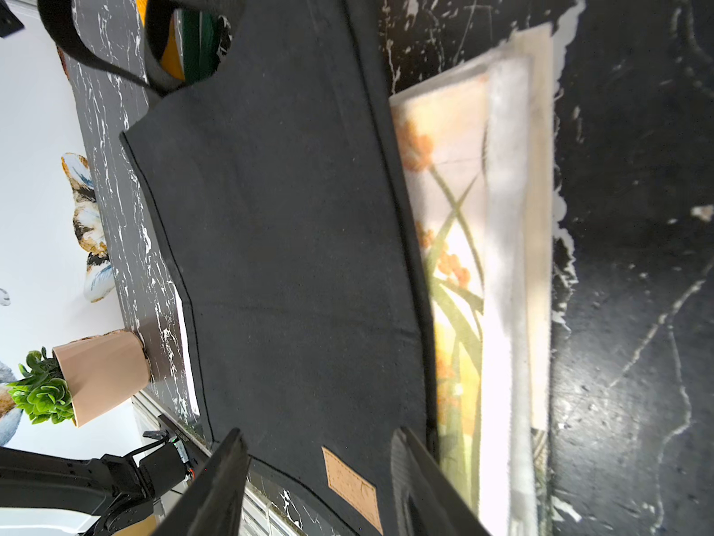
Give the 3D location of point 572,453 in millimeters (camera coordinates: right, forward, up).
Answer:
(98, 151, -80)

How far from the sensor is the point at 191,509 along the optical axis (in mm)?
58

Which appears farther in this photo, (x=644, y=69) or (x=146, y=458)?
(x=146, y=458)

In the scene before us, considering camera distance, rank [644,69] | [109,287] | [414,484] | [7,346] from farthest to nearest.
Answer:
[109,287], [7,346], [644,69], [414,484]

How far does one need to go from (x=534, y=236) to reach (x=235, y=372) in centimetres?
26.1

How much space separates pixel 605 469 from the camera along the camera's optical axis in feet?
0.48

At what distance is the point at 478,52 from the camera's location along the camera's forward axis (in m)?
0.14

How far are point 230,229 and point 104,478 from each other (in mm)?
402

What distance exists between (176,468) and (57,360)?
0.28 m

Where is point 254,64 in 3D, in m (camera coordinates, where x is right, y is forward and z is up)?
(-0.052, 0.147, 0.095)

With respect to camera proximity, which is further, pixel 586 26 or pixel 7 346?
pixel 7 346

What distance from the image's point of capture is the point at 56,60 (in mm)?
512

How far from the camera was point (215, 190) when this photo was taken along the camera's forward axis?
205 mm

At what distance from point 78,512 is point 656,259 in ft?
1.79

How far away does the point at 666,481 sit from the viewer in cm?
13.5

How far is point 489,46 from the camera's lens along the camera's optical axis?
0.452 ft

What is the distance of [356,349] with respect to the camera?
0.541 feet

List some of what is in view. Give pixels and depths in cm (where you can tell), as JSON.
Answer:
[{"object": "floral-print bag", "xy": [451, 278]}, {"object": "black canvas bag", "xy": [289, 255], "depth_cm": 17.5}]
